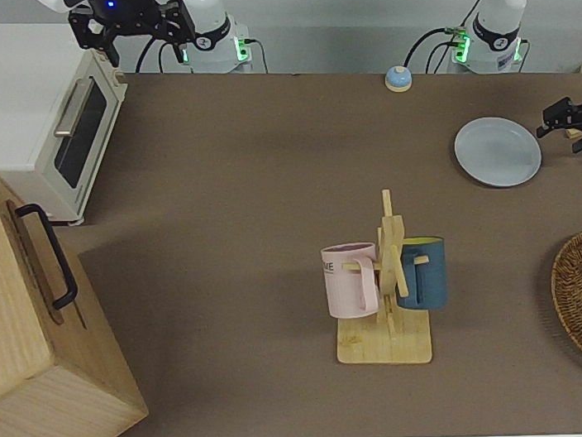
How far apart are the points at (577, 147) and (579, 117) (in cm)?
10.7
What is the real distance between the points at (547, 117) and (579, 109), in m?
0.056
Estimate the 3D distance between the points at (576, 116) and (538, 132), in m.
0.082
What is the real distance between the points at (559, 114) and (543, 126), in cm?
5.7
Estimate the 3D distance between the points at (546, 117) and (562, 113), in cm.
3.5
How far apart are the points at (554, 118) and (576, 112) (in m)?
0.039
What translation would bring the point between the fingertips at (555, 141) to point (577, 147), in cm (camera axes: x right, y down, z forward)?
4.4, 1.2, 0.0
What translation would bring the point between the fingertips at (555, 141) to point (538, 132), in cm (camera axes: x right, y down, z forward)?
-4.5, -1.6, -2.9
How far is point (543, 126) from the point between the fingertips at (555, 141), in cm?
6.1
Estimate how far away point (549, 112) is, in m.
0.960
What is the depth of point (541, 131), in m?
0.984
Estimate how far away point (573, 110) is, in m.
0.928
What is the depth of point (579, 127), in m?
0.945
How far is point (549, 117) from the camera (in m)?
0.945
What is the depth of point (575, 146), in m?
1.026
